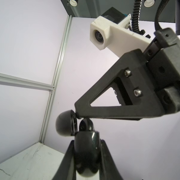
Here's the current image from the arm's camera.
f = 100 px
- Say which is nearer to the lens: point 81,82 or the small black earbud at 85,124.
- The small black earbud at 85,124 is closer to the camera.
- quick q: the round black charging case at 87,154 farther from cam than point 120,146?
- No
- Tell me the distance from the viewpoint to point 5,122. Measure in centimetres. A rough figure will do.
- About 49 cm.
